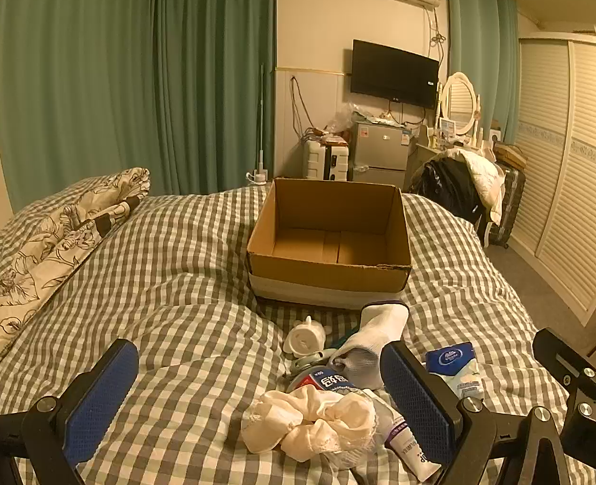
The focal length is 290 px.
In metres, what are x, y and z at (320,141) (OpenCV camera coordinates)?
(0.160, -0.666, 1.862)

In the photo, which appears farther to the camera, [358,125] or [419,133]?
[419,133]

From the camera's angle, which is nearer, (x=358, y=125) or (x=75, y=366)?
(x=75, y=366)

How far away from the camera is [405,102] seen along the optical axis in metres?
2.047

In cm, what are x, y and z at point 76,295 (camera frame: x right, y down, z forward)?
(-36.8, 8.7, 38.4)

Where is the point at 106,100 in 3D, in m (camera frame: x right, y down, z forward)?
(-0.999, -0.792, 1.197)

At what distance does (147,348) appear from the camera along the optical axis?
0.866 feet

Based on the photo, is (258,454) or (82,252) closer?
(258,454)

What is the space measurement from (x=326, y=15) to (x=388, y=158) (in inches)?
48.08

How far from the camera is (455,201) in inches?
48.32

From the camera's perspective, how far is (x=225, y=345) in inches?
11.40

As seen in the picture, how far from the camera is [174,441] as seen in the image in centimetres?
15.9

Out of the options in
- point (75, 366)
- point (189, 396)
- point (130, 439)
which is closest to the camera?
point (130, 439)

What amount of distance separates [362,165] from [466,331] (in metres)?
1.747

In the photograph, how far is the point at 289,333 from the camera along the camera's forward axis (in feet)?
1.185

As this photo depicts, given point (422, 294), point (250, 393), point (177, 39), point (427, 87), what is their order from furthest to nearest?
point (427, 87) → point (177, 39) → point (422, 294) → point (250, 393)

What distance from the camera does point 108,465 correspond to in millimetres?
128

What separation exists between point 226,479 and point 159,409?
82 millimetres

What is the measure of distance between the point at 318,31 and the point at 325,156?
3.472 feet

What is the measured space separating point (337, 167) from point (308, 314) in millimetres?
1583

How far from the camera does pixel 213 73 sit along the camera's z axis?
193.4 cm

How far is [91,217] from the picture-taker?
505 mm

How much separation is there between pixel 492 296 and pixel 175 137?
92.39 inches
